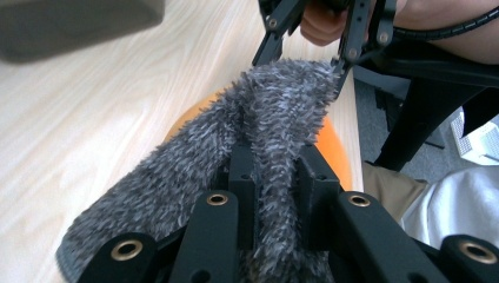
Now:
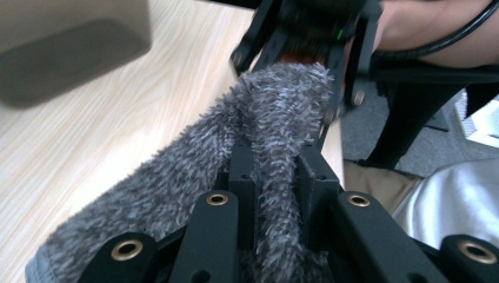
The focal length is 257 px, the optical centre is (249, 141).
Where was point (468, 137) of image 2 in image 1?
[463, 155]
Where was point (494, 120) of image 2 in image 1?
[488, 142]
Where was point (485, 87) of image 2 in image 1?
[483, 107]
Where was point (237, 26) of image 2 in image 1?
[252, 11]
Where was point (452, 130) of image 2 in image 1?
[448, 147]
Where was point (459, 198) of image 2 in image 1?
[478, 200]
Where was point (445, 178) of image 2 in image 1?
[460, 181]
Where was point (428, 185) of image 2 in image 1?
[442, 187]
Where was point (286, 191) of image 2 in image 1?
moved
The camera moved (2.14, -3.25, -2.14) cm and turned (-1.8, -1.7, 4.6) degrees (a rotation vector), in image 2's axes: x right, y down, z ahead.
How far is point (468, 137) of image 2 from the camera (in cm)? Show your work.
In image 1: (463, 155)
Lens distortion: small
With the camera's turn undone = (463, 155) rotated by (1.8, 1.7, -4.6) degrees = (476, 129)
Parallax in x = 476 - 468 = 8 px, too small to triangulate
Depth by eye: about 123.7 cm
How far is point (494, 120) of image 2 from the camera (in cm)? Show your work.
In image 1: (488, 142)
Lens distortion: small
With the camera's turn undone = (488, 142) rotated by (1.8, 1.7, -4.6) degrees = (502, 114)
Parallax in x = 502 - 494 = 8 px, too small to triangulate
Depth by eye: about 124.8 cm
